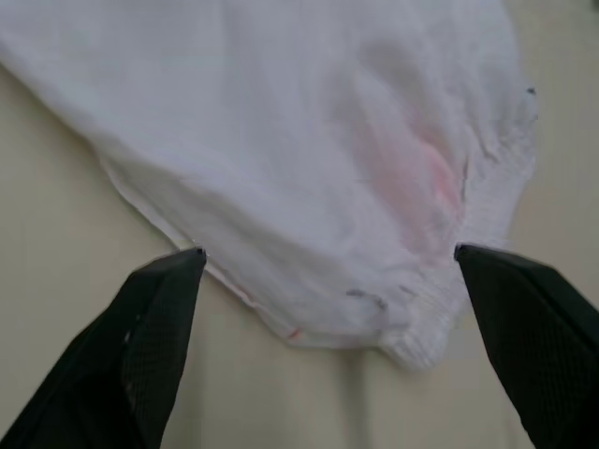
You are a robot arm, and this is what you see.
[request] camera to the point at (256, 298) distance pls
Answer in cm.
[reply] Approximately 15.5 cm.
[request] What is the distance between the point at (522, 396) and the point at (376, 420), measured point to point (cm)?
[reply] Approximately 10.7 cm.
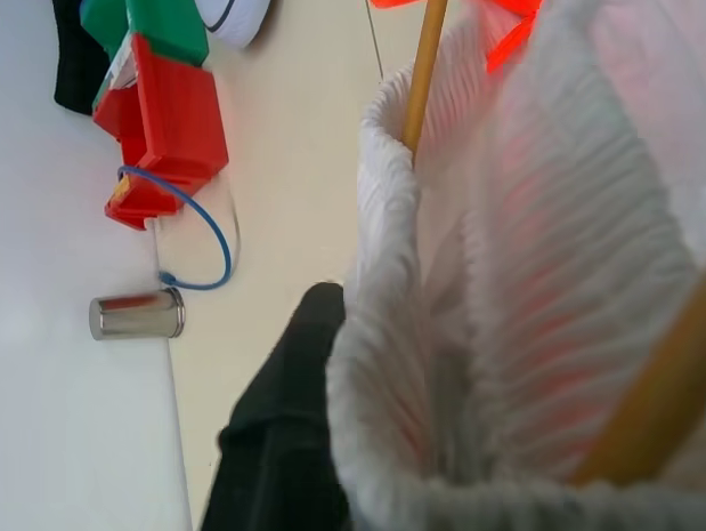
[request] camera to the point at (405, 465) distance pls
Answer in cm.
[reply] Approximately 6.9 cm.
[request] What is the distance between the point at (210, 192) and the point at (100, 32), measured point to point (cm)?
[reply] Approximately 24.6 cm.
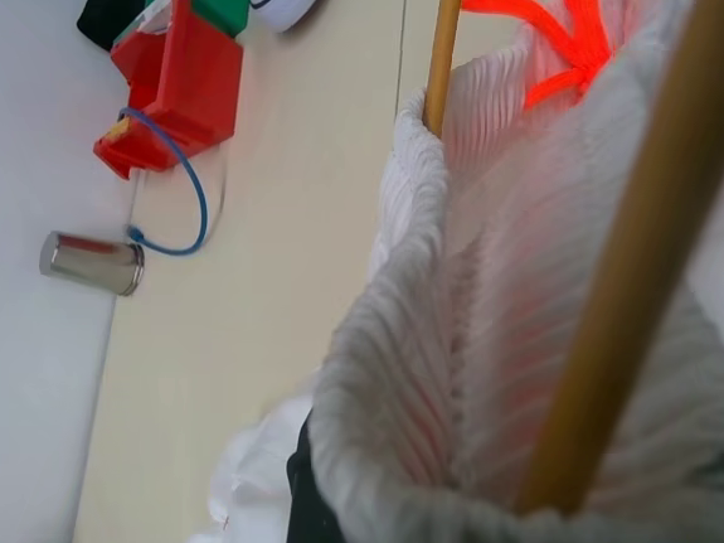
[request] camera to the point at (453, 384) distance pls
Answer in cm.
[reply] Approximately 10.9 cm.
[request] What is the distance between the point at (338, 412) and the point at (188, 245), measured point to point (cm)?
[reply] Approximately 42.5 cm.
